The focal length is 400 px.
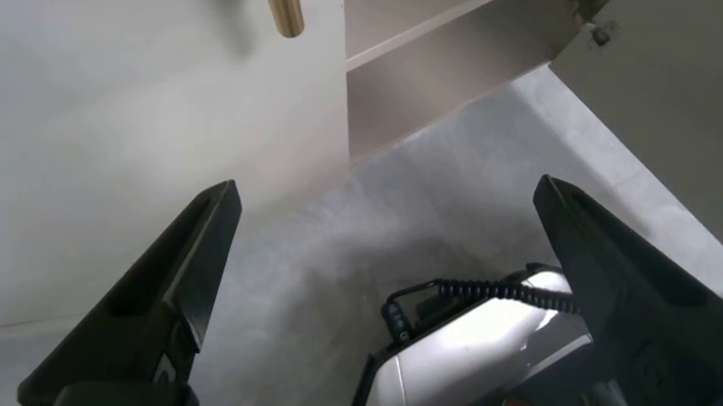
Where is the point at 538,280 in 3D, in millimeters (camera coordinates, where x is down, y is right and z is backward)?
(90, 206, -465)

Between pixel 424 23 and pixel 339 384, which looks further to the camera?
pixel 339 384

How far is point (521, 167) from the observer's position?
72.7cm

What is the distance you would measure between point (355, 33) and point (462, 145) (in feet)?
1.558

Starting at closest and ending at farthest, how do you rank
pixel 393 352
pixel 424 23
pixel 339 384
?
pixel 424 23 → pixel 393 352 → pixel 339 384

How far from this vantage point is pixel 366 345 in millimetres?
674

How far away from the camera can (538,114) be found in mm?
745

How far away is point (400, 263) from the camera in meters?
0.694

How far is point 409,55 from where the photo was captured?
56.8 cm

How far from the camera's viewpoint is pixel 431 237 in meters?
0.703

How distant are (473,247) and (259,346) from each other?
0.404 meters

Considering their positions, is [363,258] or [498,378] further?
[363,258]

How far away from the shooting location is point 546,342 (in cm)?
49.4

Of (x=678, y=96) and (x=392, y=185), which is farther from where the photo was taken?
(x=392, y=185)

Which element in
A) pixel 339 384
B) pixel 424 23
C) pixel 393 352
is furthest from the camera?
pixel 339 384

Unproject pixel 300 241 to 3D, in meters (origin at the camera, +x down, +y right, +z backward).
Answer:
(0.066, -0.107, -0.696)

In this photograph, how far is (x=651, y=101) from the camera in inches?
21.15

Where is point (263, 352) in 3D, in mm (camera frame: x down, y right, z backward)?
(253, -166, -669)

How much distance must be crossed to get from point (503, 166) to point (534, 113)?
0.120 metres

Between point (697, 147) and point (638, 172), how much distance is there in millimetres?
212

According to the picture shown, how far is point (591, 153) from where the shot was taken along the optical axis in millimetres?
731

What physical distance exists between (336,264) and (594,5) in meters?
0.530

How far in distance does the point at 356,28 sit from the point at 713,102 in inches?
17.87
